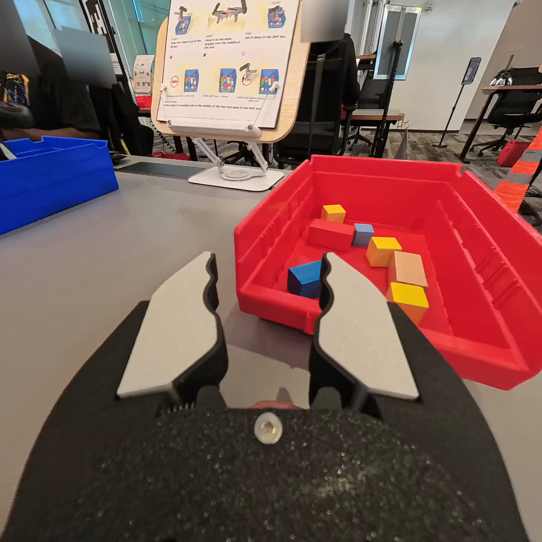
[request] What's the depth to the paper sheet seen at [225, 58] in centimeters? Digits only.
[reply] 44.7
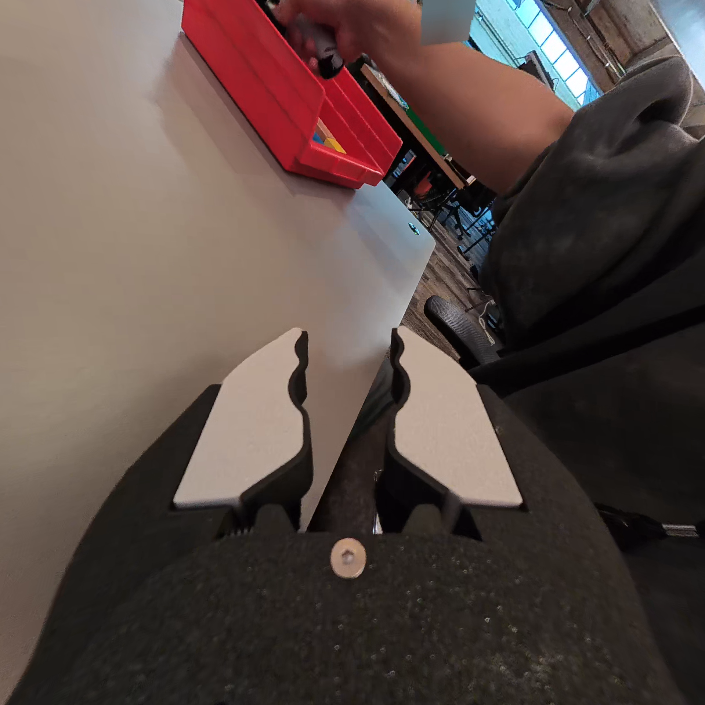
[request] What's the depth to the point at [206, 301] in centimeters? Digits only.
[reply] 21.5
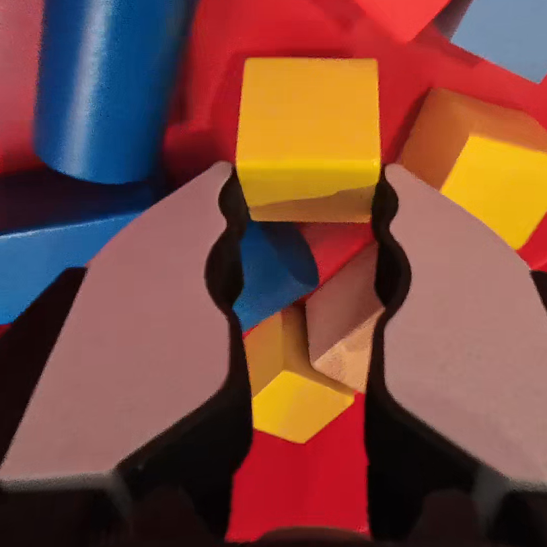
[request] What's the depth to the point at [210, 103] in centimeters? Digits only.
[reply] 14.3
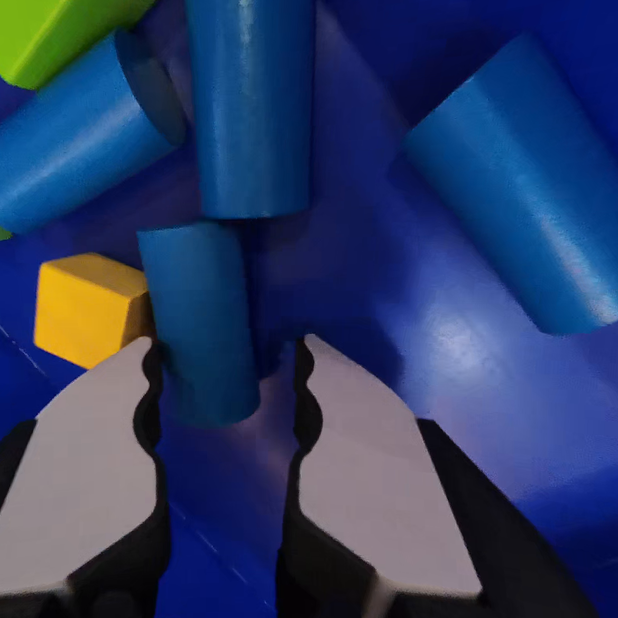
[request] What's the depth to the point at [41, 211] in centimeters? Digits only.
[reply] 12.0
